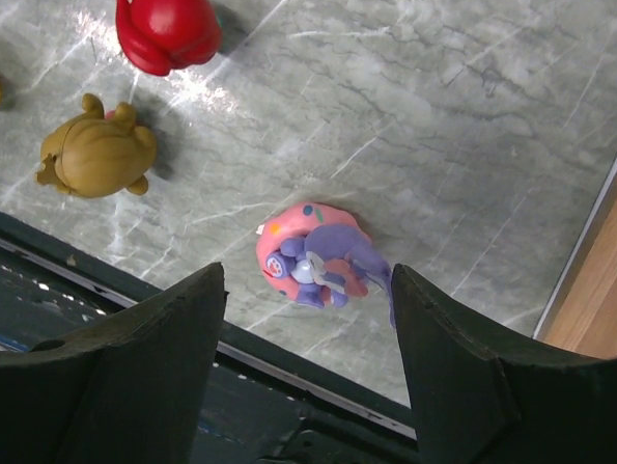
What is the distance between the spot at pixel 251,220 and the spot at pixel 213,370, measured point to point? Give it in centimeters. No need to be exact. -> 12
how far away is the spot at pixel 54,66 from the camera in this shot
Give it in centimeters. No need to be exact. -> 21
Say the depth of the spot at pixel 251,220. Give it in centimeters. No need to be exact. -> 23
